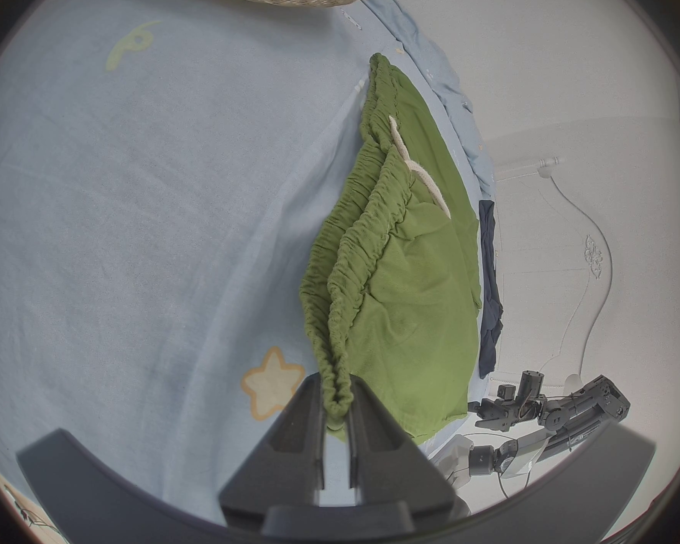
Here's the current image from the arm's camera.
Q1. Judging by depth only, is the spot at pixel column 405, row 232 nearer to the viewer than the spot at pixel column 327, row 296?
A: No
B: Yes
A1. A

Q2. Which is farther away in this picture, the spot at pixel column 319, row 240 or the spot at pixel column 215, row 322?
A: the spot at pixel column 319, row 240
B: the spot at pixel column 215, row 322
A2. A

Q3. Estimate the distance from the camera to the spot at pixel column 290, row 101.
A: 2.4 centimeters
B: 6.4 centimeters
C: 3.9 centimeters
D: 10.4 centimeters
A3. D

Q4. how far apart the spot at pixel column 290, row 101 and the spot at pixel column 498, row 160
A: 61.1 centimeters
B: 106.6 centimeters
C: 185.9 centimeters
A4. C

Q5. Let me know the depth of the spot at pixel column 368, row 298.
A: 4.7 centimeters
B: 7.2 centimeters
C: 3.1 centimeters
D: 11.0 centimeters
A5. D

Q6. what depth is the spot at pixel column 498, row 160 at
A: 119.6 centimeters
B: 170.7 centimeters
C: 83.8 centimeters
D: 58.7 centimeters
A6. A

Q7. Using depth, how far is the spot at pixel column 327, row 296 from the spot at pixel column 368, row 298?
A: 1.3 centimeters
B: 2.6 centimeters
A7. B

